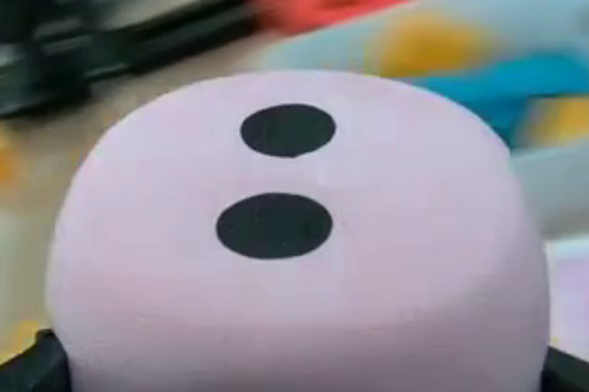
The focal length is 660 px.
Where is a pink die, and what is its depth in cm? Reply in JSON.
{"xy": [299, 301], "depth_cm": 8.5}
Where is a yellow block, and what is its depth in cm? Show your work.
Position in the image: (425, 45)
Edge pixels: (374, 48), (492, 38)
Size in the image = √((492 - 374)² + (48 - 38)²) = 118 px
Physical size ≈ 7.2 cm
Distance = focal length × physical size / size in the image = 660 × 7.2 / 118 = 40.3 cm
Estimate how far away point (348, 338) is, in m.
0.082
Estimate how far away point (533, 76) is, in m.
0.388
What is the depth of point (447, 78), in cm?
39.4
